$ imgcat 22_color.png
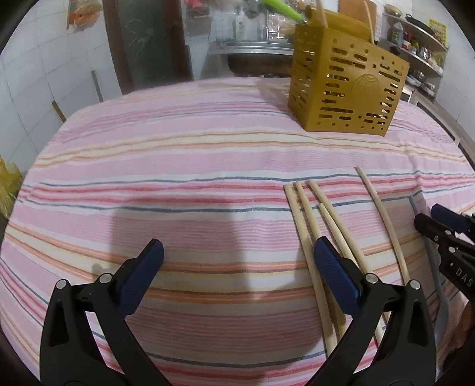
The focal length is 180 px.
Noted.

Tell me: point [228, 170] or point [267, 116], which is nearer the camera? point [228, 170]
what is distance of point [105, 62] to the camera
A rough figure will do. 37 in
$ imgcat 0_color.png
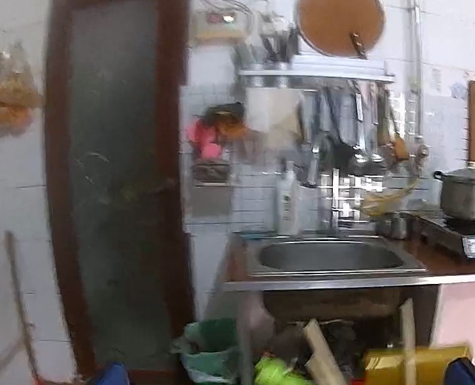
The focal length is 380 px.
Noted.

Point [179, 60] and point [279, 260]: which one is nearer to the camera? point [279, 260]
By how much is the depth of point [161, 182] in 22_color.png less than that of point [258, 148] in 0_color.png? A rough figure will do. 53 in
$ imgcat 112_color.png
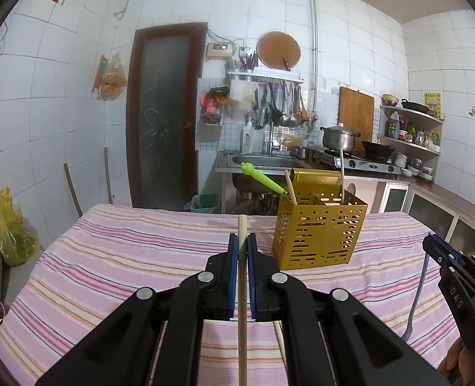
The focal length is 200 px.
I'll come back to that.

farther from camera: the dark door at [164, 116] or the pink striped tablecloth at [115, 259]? the dark door
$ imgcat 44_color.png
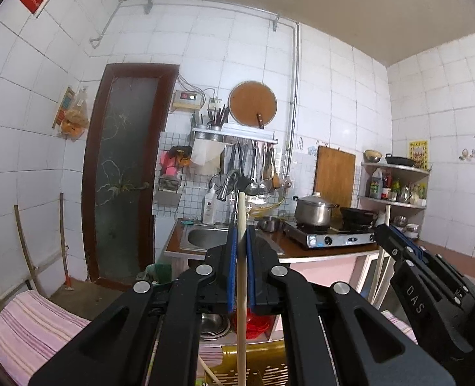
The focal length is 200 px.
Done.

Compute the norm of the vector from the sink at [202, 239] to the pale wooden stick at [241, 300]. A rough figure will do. 39 in
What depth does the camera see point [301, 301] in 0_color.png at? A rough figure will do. 42 in
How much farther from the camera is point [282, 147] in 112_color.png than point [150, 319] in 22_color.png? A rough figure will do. 56 in
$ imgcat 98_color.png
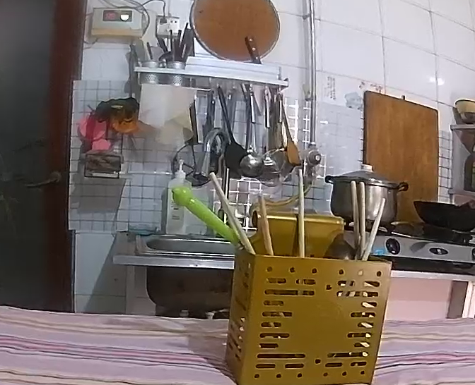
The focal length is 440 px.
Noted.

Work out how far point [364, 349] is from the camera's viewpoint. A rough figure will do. 16 in
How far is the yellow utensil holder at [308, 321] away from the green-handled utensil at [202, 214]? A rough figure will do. 6 in
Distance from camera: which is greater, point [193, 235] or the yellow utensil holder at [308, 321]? point [193, 235]
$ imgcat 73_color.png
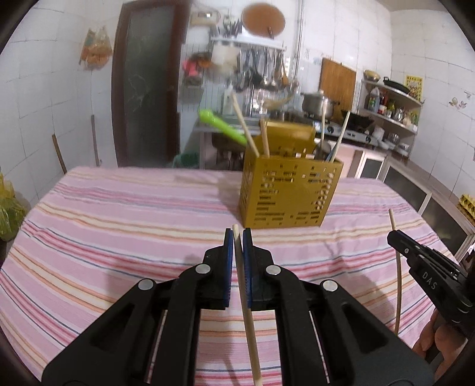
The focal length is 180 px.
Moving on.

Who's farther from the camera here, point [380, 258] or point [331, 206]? point [331, 206]
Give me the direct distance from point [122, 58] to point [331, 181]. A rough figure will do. 69 in
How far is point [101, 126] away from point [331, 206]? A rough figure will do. 72 in
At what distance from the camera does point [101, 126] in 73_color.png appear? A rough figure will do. 51 in
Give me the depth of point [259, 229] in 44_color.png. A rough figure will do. 55 in
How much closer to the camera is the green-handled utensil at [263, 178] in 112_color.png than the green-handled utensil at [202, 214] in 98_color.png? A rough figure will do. 4 in
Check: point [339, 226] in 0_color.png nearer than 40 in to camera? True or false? false
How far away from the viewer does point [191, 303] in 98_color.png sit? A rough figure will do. 48 in
